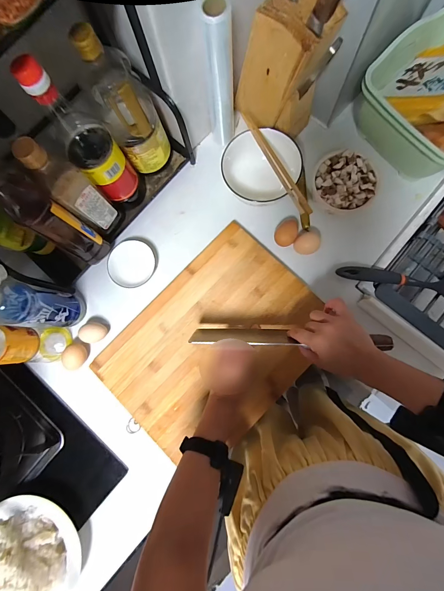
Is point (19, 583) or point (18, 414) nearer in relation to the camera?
point (19, 583)

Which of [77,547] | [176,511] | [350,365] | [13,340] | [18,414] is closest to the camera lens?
[176,511]

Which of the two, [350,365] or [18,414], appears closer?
[350,365]

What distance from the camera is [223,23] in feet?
1.250

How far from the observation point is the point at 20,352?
1.494 feet

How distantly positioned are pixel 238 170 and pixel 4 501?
81.6 cm

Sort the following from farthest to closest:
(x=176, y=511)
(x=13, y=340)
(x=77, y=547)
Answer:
(x=77, y=547)
(x=13, y=340)
(x=176, y=511)

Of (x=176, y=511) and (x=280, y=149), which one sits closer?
(x=176, y=511)

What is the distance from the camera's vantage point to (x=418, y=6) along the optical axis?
1.749 feet

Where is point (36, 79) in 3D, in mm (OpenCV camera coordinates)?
(-224, -261, 333)

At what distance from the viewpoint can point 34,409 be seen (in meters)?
0.549

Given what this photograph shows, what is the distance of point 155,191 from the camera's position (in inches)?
23.56

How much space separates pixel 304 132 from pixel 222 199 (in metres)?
0.234

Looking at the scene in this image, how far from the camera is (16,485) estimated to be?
525mm

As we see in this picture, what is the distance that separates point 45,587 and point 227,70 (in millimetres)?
907

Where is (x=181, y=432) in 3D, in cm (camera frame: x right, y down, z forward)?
(-7.7, 25.8, 52.0)

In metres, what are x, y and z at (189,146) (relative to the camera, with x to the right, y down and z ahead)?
(-0.065, -0.298, 0.553)

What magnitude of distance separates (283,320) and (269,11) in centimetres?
48.7

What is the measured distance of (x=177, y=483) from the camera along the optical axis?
359 millimetres

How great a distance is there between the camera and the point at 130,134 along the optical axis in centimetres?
48.6

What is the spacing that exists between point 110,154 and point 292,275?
391mm

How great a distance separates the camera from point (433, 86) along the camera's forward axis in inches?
18.56

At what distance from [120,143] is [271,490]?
59.7 centimetres
